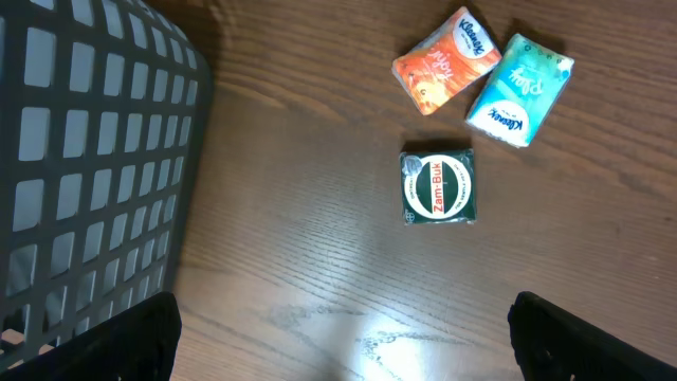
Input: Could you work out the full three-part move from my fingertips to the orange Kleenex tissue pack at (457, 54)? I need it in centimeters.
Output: right: 9.2 centimetres, up: 5.0 centimetres, forward: 22.0 centimetres
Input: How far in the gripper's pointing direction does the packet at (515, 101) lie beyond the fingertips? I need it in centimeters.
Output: 20.2 centimetres
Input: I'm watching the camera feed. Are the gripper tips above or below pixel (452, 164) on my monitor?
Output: below
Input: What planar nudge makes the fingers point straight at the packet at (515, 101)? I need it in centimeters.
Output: right: 13.7 centimetres, up: 1.7 centimetres
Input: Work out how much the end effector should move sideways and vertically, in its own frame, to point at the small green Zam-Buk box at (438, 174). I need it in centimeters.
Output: right: 8.3 centimetres, down: 4.4 centimetres
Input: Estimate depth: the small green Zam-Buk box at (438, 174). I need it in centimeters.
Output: 29.2 centimetres
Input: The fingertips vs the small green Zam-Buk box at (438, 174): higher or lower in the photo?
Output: lower
